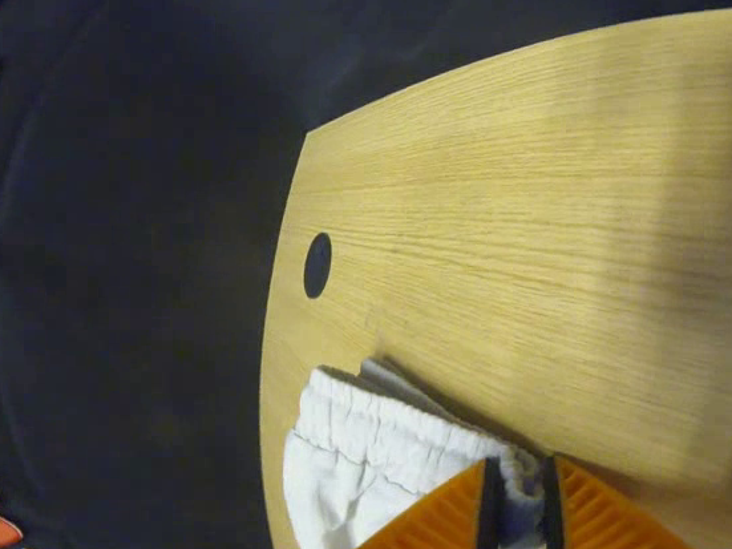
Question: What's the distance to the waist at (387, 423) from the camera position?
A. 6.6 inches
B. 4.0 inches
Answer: A

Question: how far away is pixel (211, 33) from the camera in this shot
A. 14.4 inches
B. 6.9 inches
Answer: A

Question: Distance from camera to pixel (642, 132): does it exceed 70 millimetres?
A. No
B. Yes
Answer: B

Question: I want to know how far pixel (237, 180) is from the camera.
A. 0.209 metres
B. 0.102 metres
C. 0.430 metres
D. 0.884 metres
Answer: C

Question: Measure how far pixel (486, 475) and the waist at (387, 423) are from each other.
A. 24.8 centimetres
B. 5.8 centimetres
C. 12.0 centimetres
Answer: B

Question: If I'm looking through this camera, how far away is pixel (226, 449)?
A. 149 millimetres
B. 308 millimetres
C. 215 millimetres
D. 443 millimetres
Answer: D

